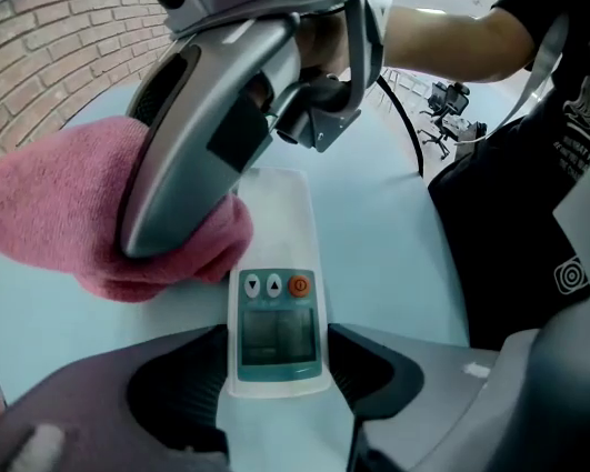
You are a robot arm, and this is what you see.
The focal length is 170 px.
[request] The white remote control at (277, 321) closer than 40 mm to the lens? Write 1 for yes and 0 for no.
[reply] 0
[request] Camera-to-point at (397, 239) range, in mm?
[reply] 150 mm
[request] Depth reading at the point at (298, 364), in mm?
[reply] 73 mm
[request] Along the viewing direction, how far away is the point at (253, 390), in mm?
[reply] 65 mm
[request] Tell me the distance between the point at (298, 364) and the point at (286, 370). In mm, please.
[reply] 7 mm
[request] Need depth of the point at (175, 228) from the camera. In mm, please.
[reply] 56 mm
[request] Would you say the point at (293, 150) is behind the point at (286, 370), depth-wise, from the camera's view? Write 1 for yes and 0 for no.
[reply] 1
